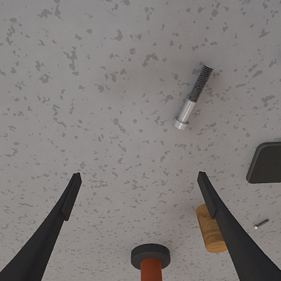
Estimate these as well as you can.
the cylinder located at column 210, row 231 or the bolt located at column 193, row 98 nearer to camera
The bolt.
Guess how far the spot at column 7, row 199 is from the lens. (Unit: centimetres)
32.2 cm.
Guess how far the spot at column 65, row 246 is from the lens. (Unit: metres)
0.408 m.
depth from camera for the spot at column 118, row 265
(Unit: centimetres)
46.2 cm.
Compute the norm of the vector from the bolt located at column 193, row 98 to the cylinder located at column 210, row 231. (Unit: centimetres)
21.4 cm.
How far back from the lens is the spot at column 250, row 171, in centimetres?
27.9 cm.
